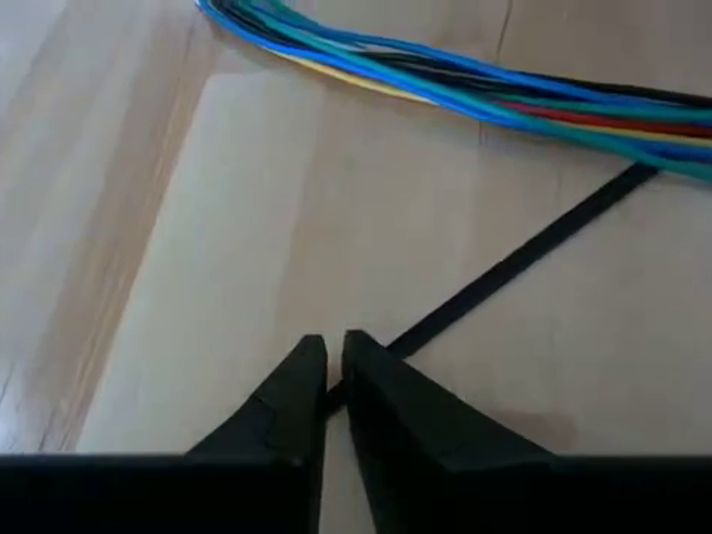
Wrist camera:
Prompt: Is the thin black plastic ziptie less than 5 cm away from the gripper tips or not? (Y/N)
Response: N

